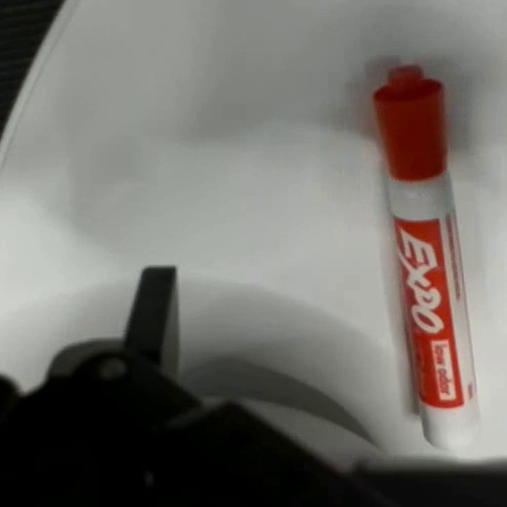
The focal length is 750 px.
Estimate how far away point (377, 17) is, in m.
0.186
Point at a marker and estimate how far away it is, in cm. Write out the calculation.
Location: (430, 256)
Edge pixels: (396, 261), (459, 254)
Size in pixels = sqrt((459 - 396)^2 + (261 - 254)^2) = 63 px
Physical size ≈ 1.7 cm
Distance from the camera = focal length * physical size / size in pixels = 750 * 1.7 / 63 = 20.2 cm
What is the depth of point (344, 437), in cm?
21.4
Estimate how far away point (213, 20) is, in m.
0.180
